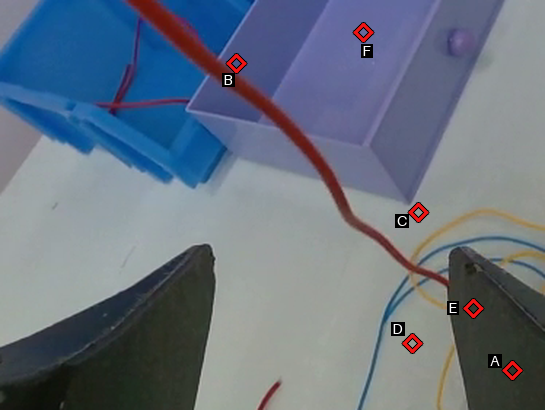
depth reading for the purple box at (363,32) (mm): 472
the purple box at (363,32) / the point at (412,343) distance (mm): 268
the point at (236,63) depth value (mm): 449
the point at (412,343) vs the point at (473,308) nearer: point at (473,308)
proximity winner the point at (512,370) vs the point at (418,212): point at (512,370)
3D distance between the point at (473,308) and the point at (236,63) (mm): 362
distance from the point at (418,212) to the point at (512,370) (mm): 282
